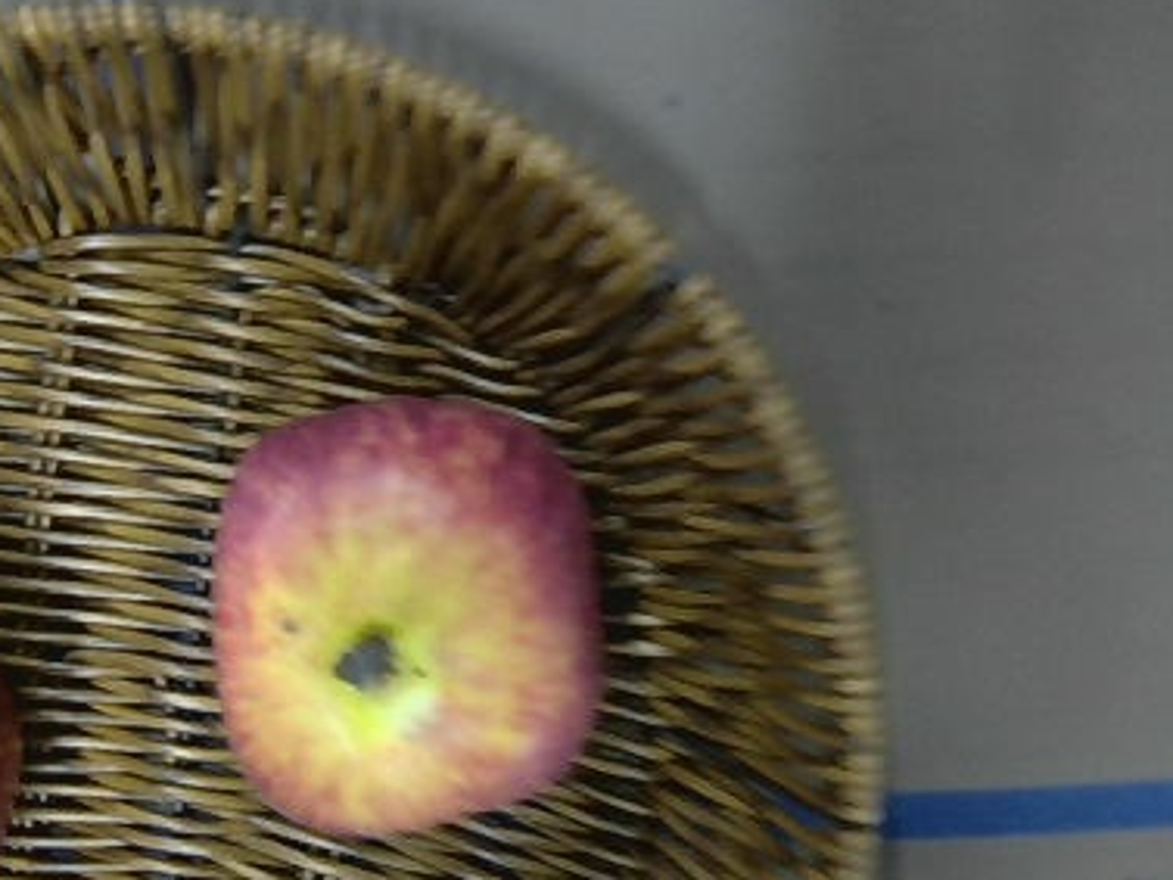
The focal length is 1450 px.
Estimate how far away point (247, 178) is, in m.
0.266
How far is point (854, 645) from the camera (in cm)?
25.7
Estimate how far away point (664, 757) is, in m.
0.287
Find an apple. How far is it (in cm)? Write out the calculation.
Pixel: (402, 548)
Endpoints: (388, 398), (424, 829)
Span in pixels = √((424 - 388)² + (829 - 398)²) = 433 px
Actual span ≈ 7.2 cm
Distance = focal length × actual span / span in pixels = 1450 × 7.2 / 433 = 24.1 cm
